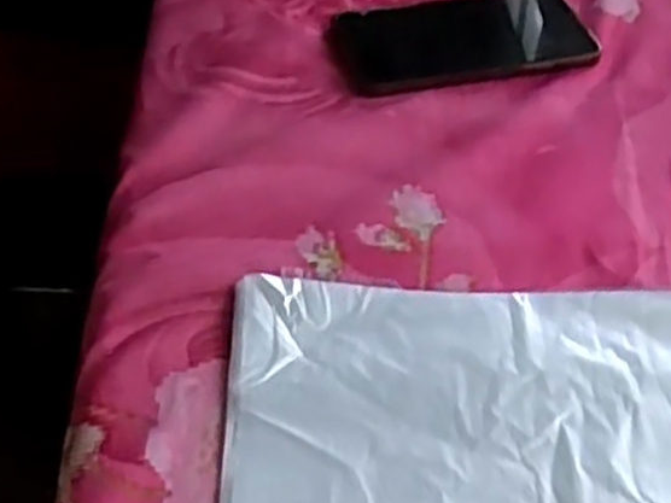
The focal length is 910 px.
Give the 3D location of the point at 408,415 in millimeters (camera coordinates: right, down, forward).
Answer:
(33, 74, 409)

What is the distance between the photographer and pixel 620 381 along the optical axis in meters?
0.426

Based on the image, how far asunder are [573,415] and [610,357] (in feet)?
0.131

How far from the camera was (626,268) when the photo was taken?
1.550ft

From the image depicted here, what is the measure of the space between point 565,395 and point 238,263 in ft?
0.560

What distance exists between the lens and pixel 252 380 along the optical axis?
0.414 metres

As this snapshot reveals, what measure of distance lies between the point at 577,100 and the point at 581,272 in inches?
5.48

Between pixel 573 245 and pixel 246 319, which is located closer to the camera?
pixel 246 319

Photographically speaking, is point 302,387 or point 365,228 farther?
point 365,228

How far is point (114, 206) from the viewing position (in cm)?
50.0

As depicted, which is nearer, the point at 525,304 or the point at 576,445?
the point at 576,445

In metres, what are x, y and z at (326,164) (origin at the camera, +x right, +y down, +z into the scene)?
(-0.005, -0.049, 0.511)

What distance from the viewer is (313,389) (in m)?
0.415

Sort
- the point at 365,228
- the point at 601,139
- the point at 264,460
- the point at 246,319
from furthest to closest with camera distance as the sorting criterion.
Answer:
1. the point at 601,139
2. the point at 365,228
3. the point at 246,319
4. the point at 264,460

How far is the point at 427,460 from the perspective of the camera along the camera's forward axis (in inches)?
15.61

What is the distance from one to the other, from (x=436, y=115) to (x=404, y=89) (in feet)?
0.086

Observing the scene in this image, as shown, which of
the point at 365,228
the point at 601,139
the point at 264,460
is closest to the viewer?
the point at 264,460

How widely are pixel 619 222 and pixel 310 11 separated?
24.7cm

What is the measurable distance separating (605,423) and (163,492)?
197 mm

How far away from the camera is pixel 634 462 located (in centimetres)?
39.8

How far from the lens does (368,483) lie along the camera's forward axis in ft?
1.274

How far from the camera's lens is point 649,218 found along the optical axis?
0.497m

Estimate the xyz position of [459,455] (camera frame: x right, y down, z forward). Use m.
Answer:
(0.054, 0.089, 0.398)
